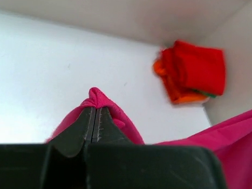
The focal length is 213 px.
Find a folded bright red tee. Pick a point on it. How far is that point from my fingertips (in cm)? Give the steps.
Where the fingertips would meet: at (97, 109), depth ≈ 14.9 cm
Folded bright red tee: at (196, 66), depth ≈ 79.3 cm
Forward = object depth − fingertip depth = 79.3 − 14.9 = 64.4 cm
Right of the fingertips ≈ 35.0 cm
Down from the fingertips ≈ -8.8 cm
Distance = √(forward² + right² + down²) = √(64.4² + 35.0² + (-8.8)²) = 73.8 cm
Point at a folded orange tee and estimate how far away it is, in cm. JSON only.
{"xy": [173, 93], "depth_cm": 80.4}
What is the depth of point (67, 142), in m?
0.081
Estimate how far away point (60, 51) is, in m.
0.668
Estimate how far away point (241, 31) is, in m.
0.810
